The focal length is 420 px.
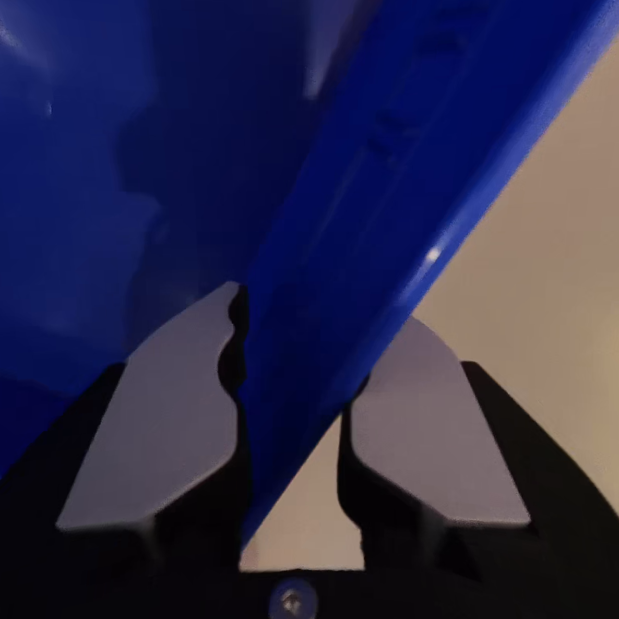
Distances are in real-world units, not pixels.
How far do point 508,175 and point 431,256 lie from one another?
0.058 feet

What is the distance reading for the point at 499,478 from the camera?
7.0 centimetres

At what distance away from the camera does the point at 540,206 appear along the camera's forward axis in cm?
17.3

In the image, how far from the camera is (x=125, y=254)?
0.173 m

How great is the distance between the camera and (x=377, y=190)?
9.9 cm

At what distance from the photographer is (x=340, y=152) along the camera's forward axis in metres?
0.127

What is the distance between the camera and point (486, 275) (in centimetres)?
18.8

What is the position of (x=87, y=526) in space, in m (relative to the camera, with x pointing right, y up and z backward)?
(-0.033, -0.032, -0.062)

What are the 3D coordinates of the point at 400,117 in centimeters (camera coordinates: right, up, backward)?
(2.1, 4.5, -10.0)

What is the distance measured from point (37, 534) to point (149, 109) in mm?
136

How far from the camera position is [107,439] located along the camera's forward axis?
2.95 inches

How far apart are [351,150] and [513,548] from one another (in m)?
0.100

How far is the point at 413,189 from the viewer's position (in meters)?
0.086

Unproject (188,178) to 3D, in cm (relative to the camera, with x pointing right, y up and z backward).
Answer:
(-4.6, 5.0, -16.0)

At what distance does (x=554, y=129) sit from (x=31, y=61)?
0.185 m

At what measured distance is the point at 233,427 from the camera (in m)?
0.078

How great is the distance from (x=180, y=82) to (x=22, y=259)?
0.098m
